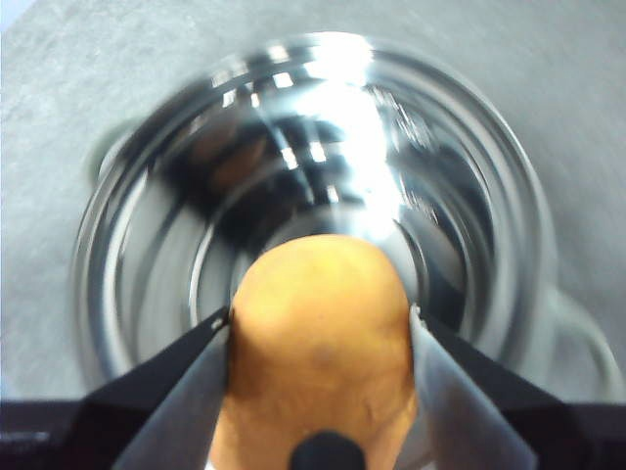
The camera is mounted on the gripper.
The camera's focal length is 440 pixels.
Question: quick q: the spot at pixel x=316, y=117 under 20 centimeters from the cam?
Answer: no

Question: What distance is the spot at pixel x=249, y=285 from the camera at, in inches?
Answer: I'd estimate 4.8 inches.

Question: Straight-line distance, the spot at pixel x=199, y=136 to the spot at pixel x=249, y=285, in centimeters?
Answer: 17.8 centimeters or so.

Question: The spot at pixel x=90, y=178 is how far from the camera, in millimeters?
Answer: Close to 443 millimeters.

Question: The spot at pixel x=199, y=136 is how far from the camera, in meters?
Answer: 0.274 meters or so.

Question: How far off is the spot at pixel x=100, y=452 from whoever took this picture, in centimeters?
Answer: The depth is 6.3 centimeters.

